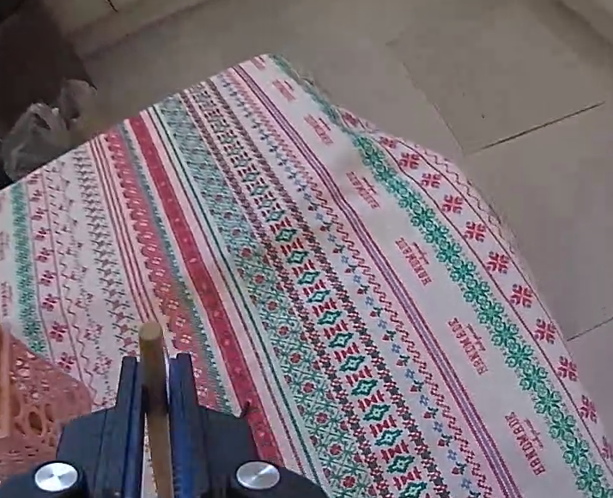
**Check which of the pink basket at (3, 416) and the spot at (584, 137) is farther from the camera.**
The spot at (584, 137).

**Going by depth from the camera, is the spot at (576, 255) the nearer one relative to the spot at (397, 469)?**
No.

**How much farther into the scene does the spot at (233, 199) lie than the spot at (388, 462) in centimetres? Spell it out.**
Thirteen centimetres.

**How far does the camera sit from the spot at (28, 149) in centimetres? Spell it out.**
Seventy-five centimetres.

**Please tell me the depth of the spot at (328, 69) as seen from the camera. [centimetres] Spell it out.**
Ninety centimetres.

